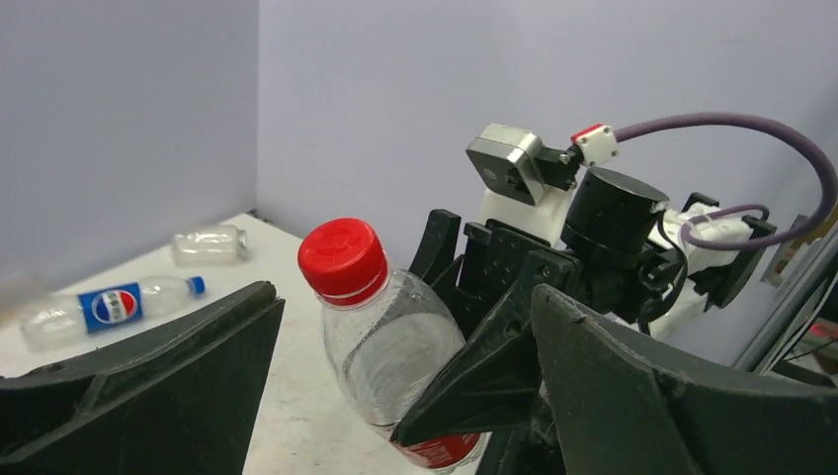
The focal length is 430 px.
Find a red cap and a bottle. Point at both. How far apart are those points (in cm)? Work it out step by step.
Red cap: pixel (341, 259), depth: about 15.4 cm
Bottle: pixel (59, 319), depth: about 58.6 cm
Difference across the image: about 47.8 cm
Depth difference = 58.6 - 15.4 = 43.2 cm
Total distance = sqrt(difference across the image^2 + depth difference^2) = sqrt(47.8^2 + 43.2^2) = 64.4 cm
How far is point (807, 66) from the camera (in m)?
0.570
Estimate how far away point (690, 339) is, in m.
0.731
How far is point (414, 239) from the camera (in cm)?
89.6
